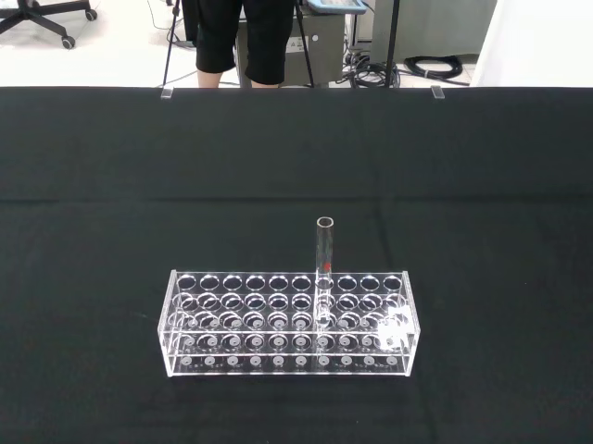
(1) Is the camera more than 1 m away from the test tube at (325, 268)?
Solution: no
(2) Quick one: depth of the surface at (266, 115)? In meters, please.
Solution: 0.977 m
(3) By what amount is the surface at (359, 215) deeper than the surface at (269, 316)? In meters, please.
Solution: 0.198 m
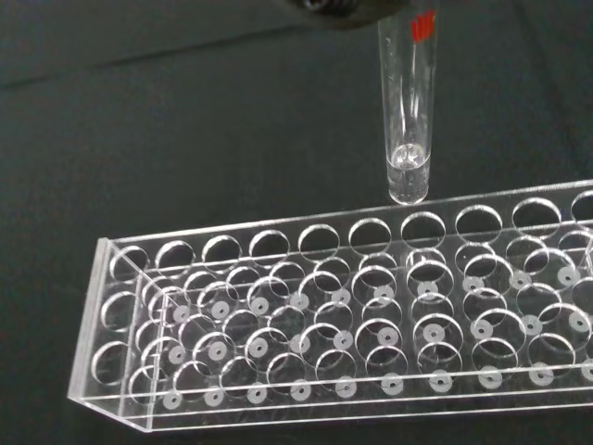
(4) Is the camera more than 0.2 m away from the surface at (243, 157)?
Solution: yes
(5) Quick one: depth of the surface at (570, 26)? In meters, please.
Solution: 0.384 m
(6) By what amount is the surface at (56, 44) deeper than the surface at (154, 251)? In meters, please.
Solution: 0.211 m
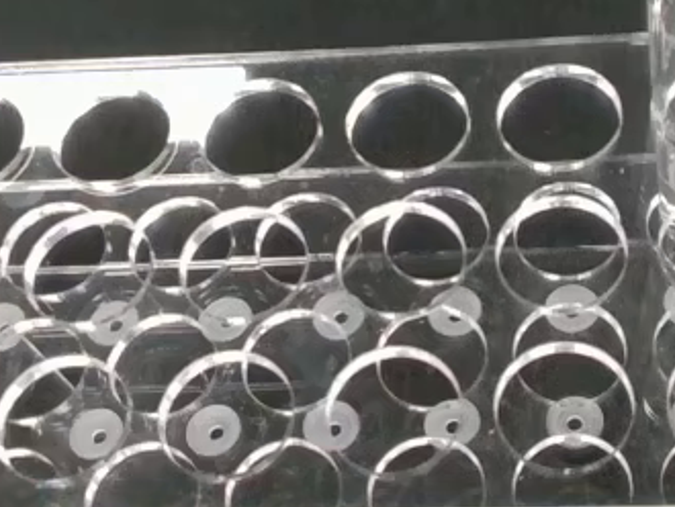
(7) Is the camera more than 0.5 m away from the surface at (532, 191)?
Solution: no
(8) Quick one: depth of the surface at (620, 207)? In meters, please.
Solution: 0.200 m
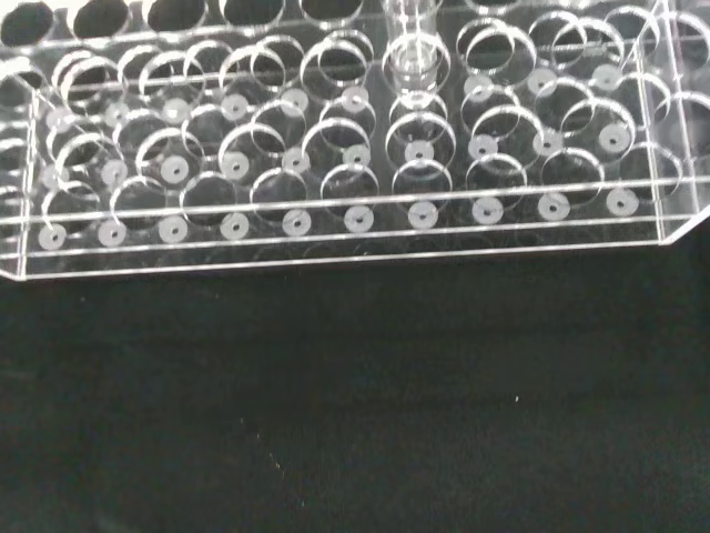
(9) Is the camera more than 0.17 m away from the surface at (133, 393)?
Solution: yes
(10) Quick one: depth of the surface at (266, 421)? In meters, please.
Solution: 0.243 m
